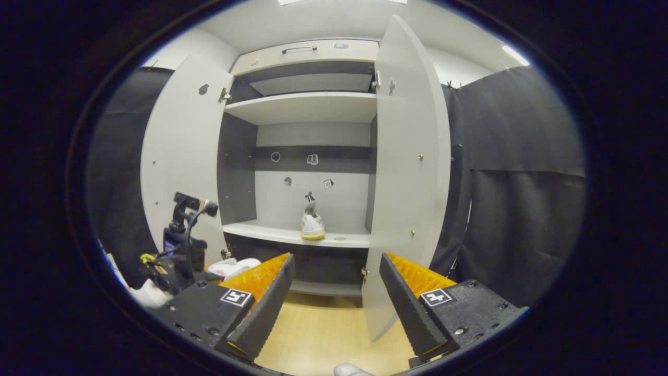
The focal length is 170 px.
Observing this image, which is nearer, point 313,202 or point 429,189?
point 429,189

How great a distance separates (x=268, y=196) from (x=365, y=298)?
0.60m

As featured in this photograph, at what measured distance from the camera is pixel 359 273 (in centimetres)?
55.4

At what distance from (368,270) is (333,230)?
0.23 meters

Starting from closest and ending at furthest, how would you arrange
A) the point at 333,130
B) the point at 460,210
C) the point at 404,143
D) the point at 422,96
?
the point at 422,96
the point at 404,143
the point at 333,130
the point at 460,210

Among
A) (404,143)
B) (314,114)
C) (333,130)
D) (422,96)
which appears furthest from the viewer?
(333,130)

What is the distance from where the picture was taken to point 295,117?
571 millimetres

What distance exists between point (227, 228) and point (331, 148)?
51.7 cm

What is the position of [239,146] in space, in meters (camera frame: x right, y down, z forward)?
(-0.356, -0.193, 0.532)

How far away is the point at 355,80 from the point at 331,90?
0.14 metres

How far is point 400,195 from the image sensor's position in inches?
9.58

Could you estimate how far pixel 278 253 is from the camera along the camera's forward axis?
674 mm

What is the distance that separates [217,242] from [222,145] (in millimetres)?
349

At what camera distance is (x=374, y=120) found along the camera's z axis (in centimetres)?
50.5

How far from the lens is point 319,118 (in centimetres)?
58.0

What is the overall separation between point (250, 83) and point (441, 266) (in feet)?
5.47

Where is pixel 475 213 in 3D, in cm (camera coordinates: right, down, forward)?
(91.2, 15.8, 79.3)

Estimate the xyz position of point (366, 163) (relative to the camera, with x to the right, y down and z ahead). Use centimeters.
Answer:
(12.7, -13.2, 65.8)

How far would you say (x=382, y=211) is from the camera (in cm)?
33.8

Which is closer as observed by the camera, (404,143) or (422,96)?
(422,96)

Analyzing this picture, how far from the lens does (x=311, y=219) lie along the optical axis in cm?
44.6

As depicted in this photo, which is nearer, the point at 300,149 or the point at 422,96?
the point at 422,96

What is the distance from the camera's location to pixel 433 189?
0.477 ft
